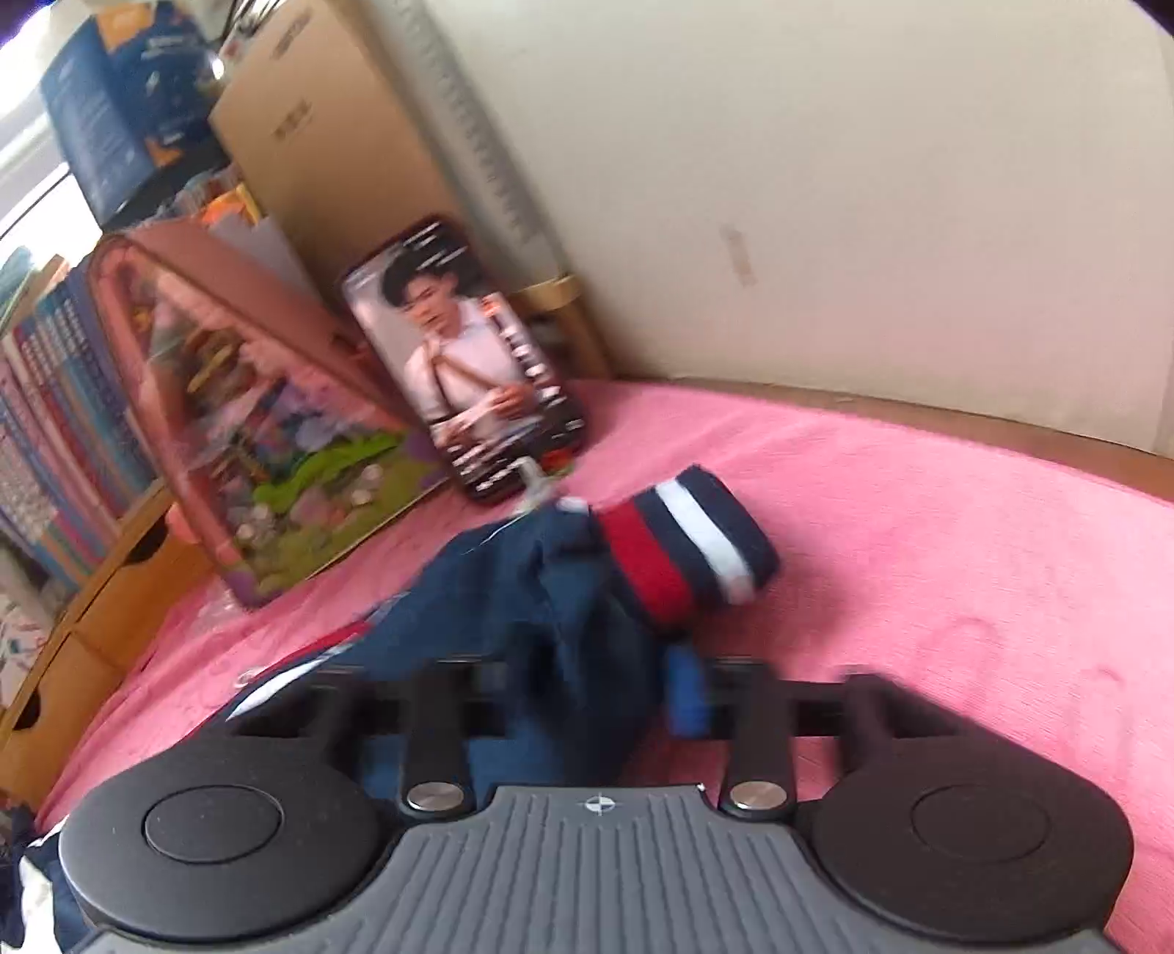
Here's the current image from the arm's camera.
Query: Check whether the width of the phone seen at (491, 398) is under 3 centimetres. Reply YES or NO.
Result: NO.
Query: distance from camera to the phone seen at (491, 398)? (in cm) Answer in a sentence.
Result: The z-distance from the camera to the phone seen at (491, 398) is 26.3 centimetres.
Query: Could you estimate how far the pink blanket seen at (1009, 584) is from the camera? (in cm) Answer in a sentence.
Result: The pink blanket seen at (1009, 584) has a depth from the camera of 12.1 centimetres.
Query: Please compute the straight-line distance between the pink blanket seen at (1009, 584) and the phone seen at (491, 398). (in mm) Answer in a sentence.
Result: The distance from the pink blanket seen at (1009, 584) to the phone seen at (491, 398) is 231 millimetres.
